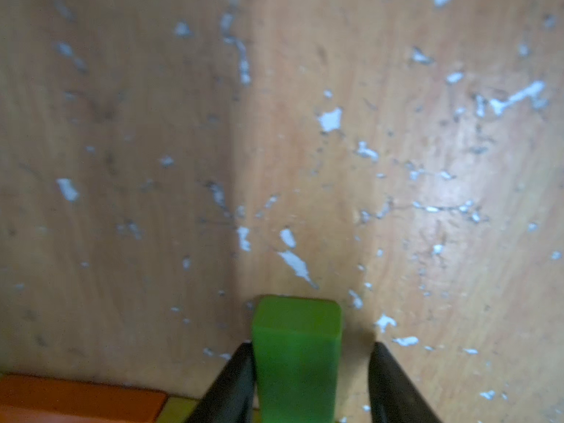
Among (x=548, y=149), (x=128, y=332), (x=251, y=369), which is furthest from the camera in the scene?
(x=128, y=332)

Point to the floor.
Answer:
(442, 184)

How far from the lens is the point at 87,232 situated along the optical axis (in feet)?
0.30

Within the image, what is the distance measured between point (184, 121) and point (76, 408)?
0.13 m

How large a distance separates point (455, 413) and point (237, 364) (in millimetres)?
96

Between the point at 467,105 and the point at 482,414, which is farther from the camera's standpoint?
the point at 482,414

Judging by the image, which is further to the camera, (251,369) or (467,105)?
(251,369)

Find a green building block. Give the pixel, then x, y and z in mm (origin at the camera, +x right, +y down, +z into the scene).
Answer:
(297, 359), at (5, 47, 82)

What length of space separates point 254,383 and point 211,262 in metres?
0.05

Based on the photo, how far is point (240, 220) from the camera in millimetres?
81

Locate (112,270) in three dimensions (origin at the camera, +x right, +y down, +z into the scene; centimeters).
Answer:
(-6.2, 2.1, 9.8)

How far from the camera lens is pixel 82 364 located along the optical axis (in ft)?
0.40

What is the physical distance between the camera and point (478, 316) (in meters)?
0.08

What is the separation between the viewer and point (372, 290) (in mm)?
82

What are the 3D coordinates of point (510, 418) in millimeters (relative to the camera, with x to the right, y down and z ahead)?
(97, 83, 93)

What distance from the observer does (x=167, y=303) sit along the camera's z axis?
0.325 ft

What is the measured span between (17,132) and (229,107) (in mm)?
67

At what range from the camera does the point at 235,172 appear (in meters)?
0.08

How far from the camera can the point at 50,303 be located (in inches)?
4.30
